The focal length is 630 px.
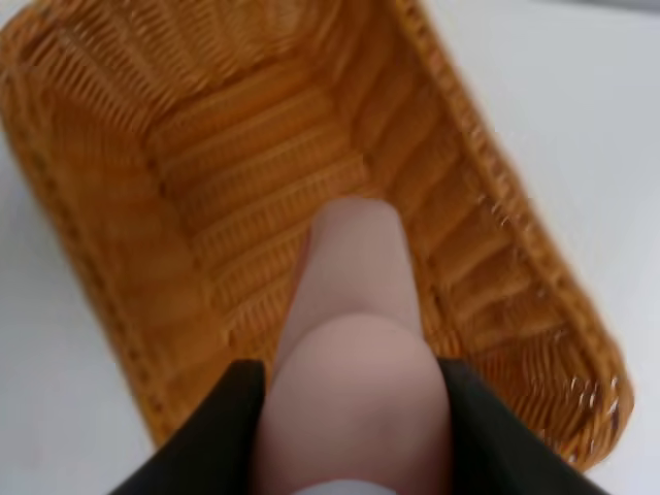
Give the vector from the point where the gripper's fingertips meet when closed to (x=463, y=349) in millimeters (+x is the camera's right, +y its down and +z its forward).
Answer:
(68, 24, 219)

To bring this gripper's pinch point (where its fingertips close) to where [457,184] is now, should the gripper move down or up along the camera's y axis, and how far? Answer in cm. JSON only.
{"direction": "up", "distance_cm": 6.1}

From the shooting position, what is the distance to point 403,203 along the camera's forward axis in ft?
1.127

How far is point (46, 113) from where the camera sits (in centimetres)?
28.4

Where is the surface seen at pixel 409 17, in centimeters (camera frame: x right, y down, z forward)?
(3.6, -10.7, 29.2)

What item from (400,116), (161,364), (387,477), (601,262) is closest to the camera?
(387,477)

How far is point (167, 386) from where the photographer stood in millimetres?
266

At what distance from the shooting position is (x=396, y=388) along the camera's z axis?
0.097 meters

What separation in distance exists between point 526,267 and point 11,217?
28.4 cm

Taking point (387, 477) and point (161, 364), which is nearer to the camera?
point (387, 477)

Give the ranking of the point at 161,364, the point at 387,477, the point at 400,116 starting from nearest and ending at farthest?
the point at 387,477
the point at 161,364
the point at 400,116

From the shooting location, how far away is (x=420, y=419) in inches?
3.83

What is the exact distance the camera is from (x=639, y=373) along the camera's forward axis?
37.5cm

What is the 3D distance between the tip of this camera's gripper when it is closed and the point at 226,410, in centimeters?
3.4

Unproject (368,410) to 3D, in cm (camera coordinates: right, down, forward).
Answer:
(0.5, 2.4, 9.4)

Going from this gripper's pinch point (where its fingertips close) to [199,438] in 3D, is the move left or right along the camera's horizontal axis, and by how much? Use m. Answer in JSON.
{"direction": "left", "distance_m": 0.020}

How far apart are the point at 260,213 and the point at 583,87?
22.5 centimetres

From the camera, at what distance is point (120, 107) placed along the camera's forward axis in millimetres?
325

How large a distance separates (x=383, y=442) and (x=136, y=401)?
7.54 inches

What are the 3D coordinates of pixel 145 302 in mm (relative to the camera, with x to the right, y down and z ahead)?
(-84, 24, 284)

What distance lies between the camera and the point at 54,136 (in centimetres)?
28.3

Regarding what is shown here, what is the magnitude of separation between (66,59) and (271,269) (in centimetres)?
14.2

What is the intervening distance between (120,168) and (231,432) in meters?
0.265

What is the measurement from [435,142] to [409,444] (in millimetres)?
228

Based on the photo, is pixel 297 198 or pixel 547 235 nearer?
pixel 547 235

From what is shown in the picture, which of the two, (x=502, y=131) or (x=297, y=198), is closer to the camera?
(x=297, y=198)

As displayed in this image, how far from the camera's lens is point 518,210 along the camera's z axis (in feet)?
0.903
